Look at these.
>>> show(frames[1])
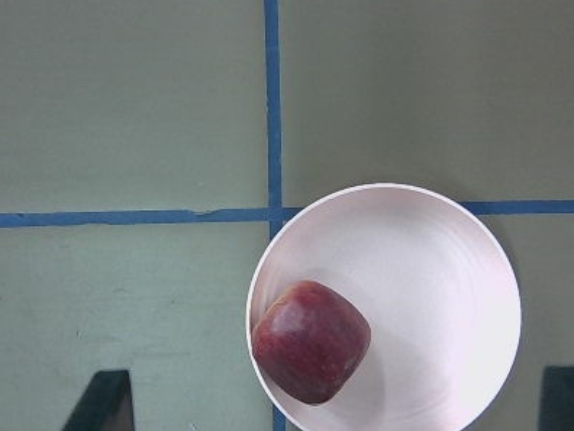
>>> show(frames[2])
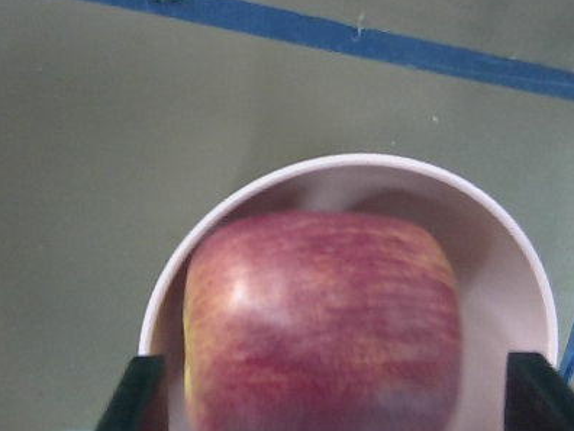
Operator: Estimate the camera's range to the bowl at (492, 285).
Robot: Around 214 millimeters.
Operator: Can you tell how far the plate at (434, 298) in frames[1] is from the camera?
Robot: Around 505 millimeters.
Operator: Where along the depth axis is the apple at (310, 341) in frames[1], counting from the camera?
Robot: Around 432 millimeters.
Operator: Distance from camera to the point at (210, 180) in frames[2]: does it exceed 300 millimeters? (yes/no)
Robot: No.
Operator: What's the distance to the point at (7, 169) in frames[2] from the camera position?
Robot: Around 217 millimeters.
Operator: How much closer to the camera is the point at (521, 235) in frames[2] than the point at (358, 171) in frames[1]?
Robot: 301 millimeters.
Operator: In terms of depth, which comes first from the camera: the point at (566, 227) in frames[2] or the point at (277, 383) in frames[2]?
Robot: The point at (277, 383) in frames[2].
